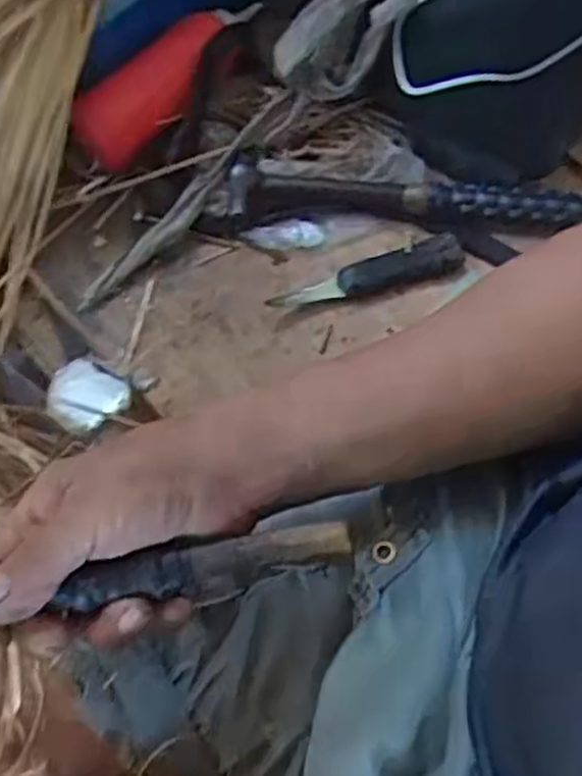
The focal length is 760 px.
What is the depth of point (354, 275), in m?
0.528
